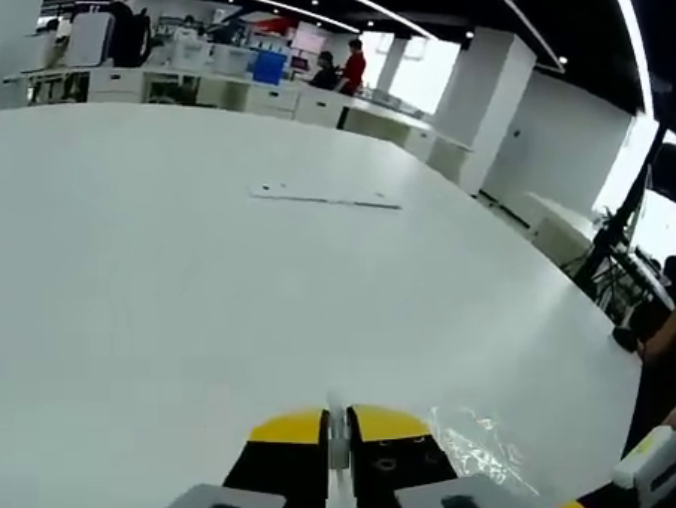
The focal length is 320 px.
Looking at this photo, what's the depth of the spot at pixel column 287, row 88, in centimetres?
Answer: 224.7 cm
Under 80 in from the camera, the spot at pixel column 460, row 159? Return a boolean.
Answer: false
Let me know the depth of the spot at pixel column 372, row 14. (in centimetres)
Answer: 547.1 cm
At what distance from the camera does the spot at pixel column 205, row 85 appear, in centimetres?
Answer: 355.2 cm
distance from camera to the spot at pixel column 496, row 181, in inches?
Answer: 189.9 in
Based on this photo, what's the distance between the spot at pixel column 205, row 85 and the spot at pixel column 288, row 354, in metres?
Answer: 4.415 m
